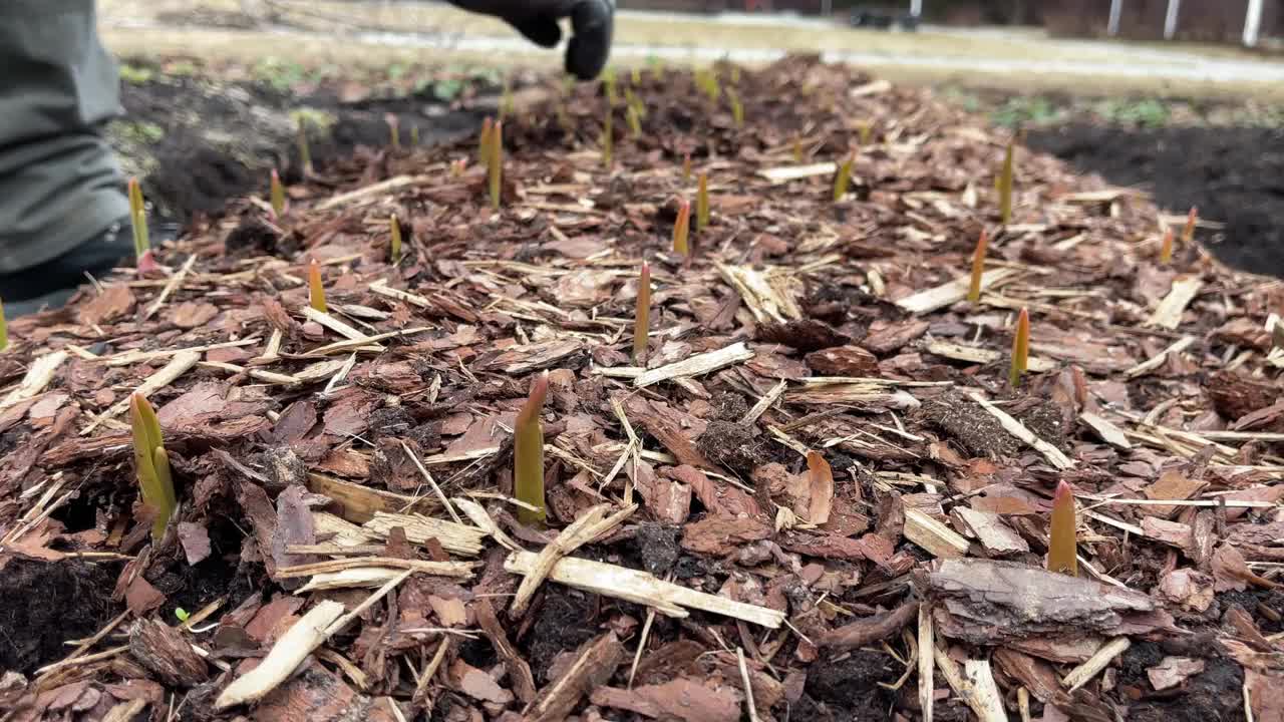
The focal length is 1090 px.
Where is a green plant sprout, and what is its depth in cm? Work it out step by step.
Location: (531, 453)
Edges: (527, 523), (536, 377)
Size in the image = sqrt((536 - 527)^2 + (523 - 377)^2) = 146 px
Real size: about 5.2 cm
Distance = focal length * real size / size in the image = 1090 * 5.2 / 146 = 38.8 cm
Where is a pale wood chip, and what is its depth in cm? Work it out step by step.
Location: (642, 590)
Edges: (506, 559), (783, 621)
Size in the image = sqrt((783 - 506)^2 + (621 - 559)^2) = 284 px
Real size: about 9.9 cm
Distance = focal length * real size / size in the image = 1090 * 9.9 / 284 = 38.0 cm
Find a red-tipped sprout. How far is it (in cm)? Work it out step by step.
Location: (1063, 533)
Edges: (1062, 482), (1063, 574)
Size in the image = sqrt((1063 - 1062)^2 + (574 - 482)^2) = 92 px
Real size: about 3.2 cm
Distance = focal length * real size / size in the image = 1090 * 3.2 / 92 = 37.9 cm
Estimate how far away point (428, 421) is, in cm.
45.2
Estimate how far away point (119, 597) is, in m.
0.40
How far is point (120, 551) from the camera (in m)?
0.41
